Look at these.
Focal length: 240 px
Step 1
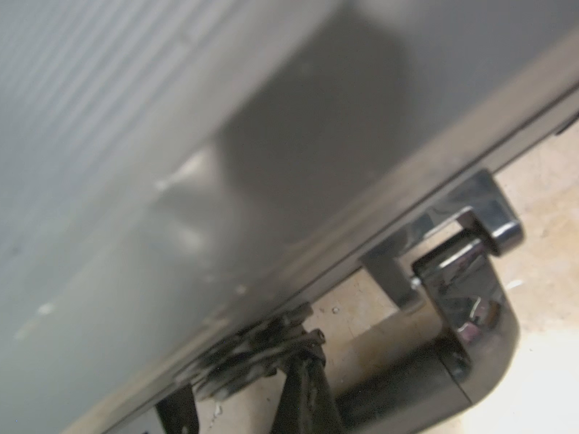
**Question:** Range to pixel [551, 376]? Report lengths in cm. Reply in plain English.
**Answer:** Maybe 7.4 cm.

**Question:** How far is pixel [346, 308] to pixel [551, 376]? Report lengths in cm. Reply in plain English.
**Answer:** My estimate is 6.7 cm.

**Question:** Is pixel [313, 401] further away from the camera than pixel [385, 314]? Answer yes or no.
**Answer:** no

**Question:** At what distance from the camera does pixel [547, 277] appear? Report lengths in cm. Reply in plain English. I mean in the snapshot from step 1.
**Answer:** Close to 7.8 cm.

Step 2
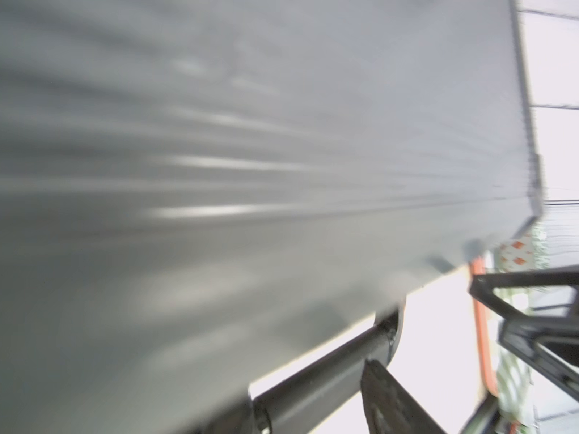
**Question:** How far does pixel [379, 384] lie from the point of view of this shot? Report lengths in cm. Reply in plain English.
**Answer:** Roughly 7.6 cm.

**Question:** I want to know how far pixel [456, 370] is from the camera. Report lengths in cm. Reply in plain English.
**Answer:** Maybe 30.9 cm.

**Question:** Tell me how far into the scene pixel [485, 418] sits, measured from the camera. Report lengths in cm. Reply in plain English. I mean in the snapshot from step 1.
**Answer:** About 7.8 cm.

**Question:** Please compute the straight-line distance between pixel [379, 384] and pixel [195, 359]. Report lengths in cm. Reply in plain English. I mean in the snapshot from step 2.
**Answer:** Roughly 5.7 cm in a straight line.

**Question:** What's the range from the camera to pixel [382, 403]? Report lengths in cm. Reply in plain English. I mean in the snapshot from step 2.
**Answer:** Around 7.2 cm.

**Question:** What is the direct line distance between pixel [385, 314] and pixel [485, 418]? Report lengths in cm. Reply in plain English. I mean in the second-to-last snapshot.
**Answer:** Close to 4.3 cm.

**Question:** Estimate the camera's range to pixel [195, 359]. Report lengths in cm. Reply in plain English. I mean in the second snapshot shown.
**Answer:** Somewhere near 7.2 cm.

